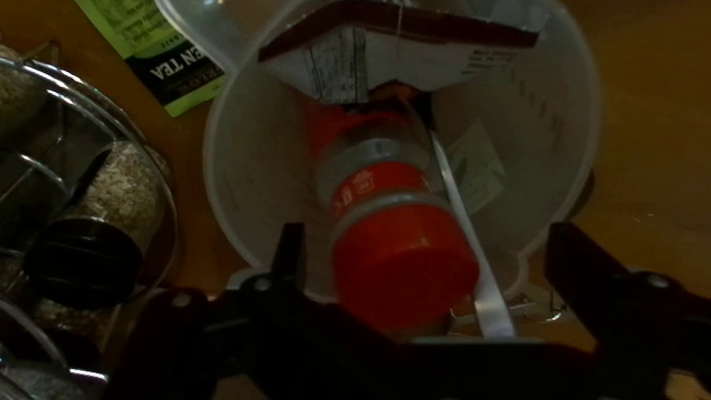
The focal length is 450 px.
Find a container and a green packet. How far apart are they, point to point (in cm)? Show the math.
Container: at (83, 258), depth ≈ 20.2 cm
Green packet: at (174, 68), depth ≈ 25.5 cm
Offset across the image ≈ 10.0 cm
Depth offset = 25.5 − 20.2 = 5.3 cm
Total distance = √(offset across the image² + depth offset²) = √(10.0² + 5.3²) = 11.3 cm
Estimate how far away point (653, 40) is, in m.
0.255
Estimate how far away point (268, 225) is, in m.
0.198
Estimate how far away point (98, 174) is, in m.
0.229
